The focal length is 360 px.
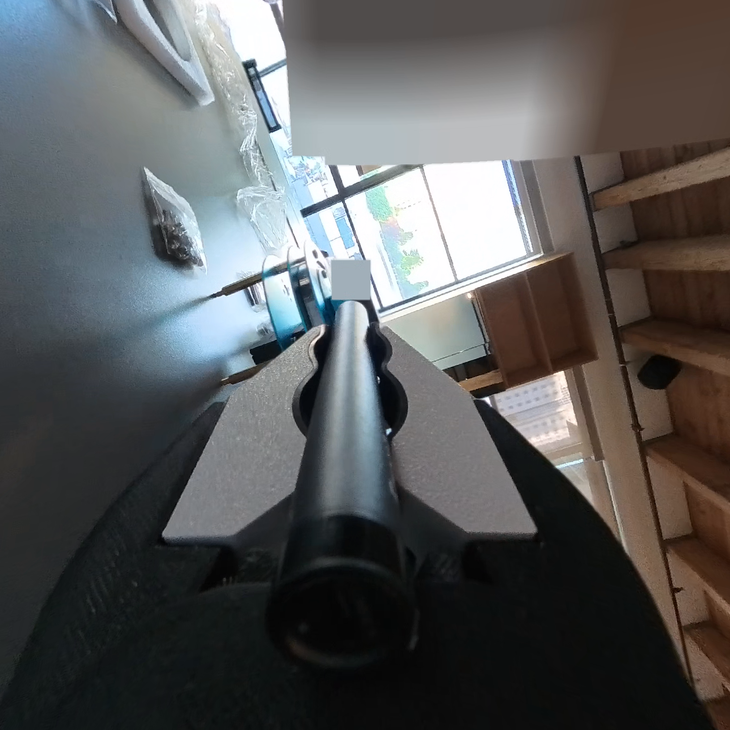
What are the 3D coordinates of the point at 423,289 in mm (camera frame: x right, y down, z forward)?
(591, -774, 3703)

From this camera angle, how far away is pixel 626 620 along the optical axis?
0.177 ft

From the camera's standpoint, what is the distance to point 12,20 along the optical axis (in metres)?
0.152

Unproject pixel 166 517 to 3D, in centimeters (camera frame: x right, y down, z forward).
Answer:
(-3.7, 2.8, 6.6)

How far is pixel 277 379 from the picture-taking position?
10.2cm

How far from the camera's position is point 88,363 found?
0.435 ft

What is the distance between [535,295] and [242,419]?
366.1 cm

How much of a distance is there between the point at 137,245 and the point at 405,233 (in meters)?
3.621

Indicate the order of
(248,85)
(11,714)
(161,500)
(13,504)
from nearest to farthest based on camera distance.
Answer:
(11,714)
(161,500)
(13,504)
(248,85)

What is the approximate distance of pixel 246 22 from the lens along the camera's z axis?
3125 millimetres

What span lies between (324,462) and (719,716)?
7.193 m

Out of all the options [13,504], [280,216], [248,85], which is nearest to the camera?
[13,504]

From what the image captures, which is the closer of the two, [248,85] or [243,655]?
[243,655]

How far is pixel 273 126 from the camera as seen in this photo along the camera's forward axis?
7.687 ft

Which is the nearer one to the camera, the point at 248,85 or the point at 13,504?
the point at 13,504

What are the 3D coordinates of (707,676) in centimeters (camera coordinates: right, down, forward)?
(395.2, 360.4, 434.0)

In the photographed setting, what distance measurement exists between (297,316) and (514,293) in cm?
345.5

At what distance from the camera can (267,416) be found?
0.293 feet

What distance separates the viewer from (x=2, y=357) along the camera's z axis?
105mm

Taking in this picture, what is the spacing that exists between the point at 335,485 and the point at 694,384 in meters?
4.158

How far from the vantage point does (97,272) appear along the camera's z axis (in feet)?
0.499

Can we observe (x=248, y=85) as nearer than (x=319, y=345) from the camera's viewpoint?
No

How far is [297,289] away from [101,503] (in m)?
0.133
